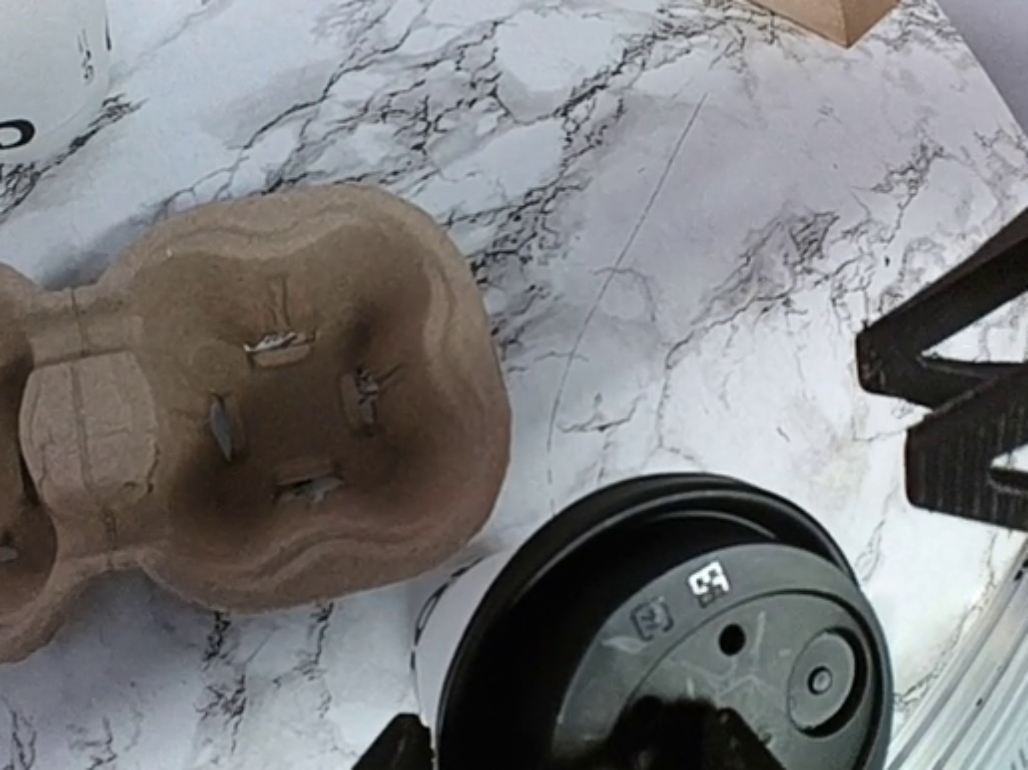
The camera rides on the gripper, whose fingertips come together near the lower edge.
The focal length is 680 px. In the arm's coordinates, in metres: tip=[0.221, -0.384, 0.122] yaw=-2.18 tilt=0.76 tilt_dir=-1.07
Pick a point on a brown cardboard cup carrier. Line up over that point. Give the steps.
Brown cardboard cup carrier: pixel (260, 419)
Going straight down, the gripper lands at: (565, 742)
Gap right in the picture ≈ -0.053 m
Gap up in the picture ≈ 0.067 m
Picture right, in the arm's axes = (cos(yaw), sin(yaw)) = (cos(-2.18), sin(-2.18)) = (-0.572, -0.820)
Picture up, in the arm's axes = (-sin(yaw), cos(yaw)) = (0.820, -0.572)
Move = gap right × picture right + gap up × picture up = -0.053 × (-0.572, -0.820) + 0.067 × (0.820, -0.572) = (0.085, 0.005) m
New position = tip + move = (0.221, -0.384) + (0.085, 0.005) = (0.306, -0.379) m
Distance to move = √(0.085² + 0.005²) = 0.085 m
Lined up to begin with (within 0.02 m)? 0.085 ≥ 0.02, so no
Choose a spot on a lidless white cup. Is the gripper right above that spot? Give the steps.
Lidless white cup: pixel (20, 58)
Going straight down, the gripper lands at: (565, 742)
Gap right in the picture ≈ -0.137 m
Gap up in the picture ≈ 0.152 m
Picture right, in the arm's axes = (cos(yaw), sin(yaw)) = (cos(-2.18), sin(-2.18)) = (-0.572, -0.820)
Picture up, in the arm's axes = (-sin(yaw), cos(yaw)) = (0.820, -0.572)
Move = gap right × picture right + gap up × picture up = -0.137 × (-0.572, -0.820) + 0.152 × (0.820, -0.572) = (0.203, 0.025) m
New position = tip + move = (0.221, -0.384) + (0.203, 0.025) = (0.424, -0.359) m
Distance to move = √(0.203² + 0.025²) = 0.205 m
Lined up (within 0.02 m)? 0.205 ≥ 0.02, so no
